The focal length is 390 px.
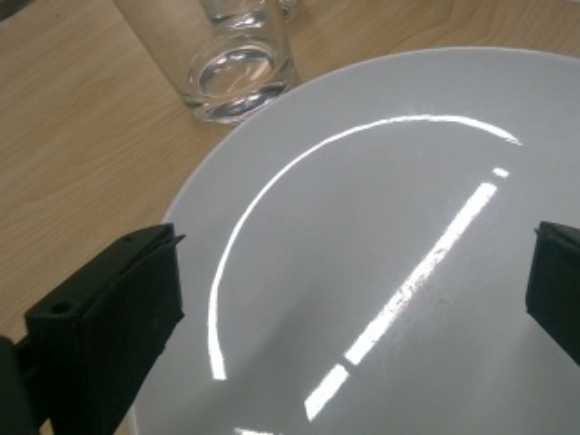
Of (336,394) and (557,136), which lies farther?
(557,136)

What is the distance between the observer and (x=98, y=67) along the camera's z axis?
0.274 m

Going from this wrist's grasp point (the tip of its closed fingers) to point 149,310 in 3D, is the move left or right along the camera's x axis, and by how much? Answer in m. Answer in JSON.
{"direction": "left", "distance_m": 0.044}

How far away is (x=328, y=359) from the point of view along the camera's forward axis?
12.3 cm

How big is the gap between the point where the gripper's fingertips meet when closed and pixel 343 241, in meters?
0.032

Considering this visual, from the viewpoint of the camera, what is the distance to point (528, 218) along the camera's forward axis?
13.1 cm

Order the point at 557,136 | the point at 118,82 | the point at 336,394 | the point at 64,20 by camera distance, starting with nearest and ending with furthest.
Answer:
the point at 336,394, the point at 557,136, the point at 118,82, the point at 64,20

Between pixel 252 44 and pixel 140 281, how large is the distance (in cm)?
13.4

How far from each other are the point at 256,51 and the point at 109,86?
128 millimetres

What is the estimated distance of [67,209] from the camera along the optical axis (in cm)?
20.4

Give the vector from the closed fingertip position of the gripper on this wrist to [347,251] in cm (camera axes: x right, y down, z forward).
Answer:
(0.4, 0.6, 3.0)

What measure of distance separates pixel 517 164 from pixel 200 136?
149 mm

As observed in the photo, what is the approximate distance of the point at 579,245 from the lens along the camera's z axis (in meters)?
0.074

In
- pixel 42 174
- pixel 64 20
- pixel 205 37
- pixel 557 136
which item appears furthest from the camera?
pixel 64 20

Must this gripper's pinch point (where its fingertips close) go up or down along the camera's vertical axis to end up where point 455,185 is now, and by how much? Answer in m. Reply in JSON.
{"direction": "up", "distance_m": 0.018}

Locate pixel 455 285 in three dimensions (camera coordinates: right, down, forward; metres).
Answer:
(0.054, 0.022, 0.125)

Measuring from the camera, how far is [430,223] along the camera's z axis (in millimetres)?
139

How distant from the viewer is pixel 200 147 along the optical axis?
204 mm

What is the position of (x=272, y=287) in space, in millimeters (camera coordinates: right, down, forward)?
(-6, 25, 140)

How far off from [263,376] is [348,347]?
28 mm

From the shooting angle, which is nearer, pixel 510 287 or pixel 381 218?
pixel 510 287

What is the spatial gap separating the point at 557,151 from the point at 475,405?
9.6 cm

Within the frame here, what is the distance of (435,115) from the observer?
0.162 metres

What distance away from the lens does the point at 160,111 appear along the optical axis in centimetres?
22.9

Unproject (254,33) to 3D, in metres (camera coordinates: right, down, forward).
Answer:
(-0.015, -0.081, 0.173)

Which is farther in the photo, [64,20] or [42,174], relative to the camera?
[64,20]
